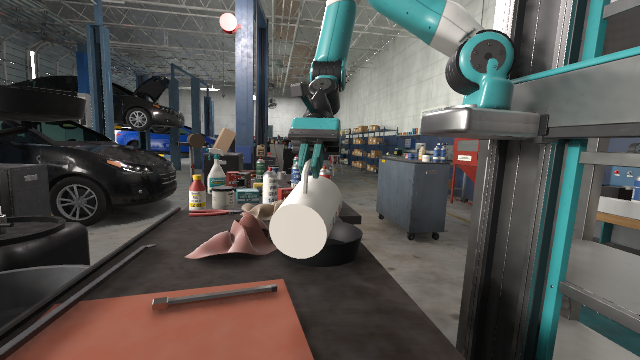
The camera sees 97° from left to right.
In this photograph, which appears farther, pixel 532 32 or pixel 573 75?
pixel 532 32

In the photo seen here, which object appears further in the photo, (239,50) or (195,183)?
(239,50)

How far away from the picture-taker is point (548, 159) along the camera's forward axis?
0.565m

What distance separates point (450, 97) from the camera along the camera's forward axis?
24.187 feet

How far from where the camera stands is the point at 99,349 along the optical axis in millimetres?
332

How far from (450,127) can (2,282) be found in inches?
49.17

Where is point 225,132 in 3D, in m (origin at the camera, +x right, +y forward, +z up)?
(-1.392, 4.188, 0.700)

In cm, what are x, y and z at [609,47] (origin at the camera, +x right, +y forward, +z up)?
(64.8, 63.7, 29.7)

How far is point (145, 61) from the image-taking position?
15535mm

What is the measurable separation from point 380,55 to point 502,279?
13.011m

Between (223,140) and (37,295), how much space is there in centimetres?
351.0

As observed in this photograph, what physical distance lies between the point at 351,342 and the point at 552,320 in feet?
1.616

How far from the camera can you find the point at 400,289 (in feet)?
1.646

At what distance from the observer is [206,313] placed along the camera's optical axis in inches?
16.07

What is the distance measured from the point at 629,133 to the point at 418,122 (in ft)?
29.963

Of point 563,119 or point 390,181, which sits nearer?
point 563,119

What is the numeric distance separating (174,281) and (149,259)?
0.132 metres

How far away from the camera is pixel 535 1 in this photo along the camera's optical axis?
0.641 m

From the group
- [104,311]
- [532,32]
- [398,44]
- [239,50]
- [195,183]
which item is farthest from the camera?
[398,44]

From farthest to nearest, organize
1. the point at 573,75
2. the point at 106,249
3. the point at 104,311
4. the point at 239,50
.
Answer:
the point at 239,50 > the point at 106,249 > the point at 573,75 > the point at 104,311

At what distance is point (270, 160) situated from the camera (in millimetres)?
6441

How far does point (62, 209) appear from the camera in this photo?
142.96 inches

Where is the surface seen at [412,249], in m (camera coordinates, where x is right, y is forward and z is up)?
(1.074, 3.301, -0.807)
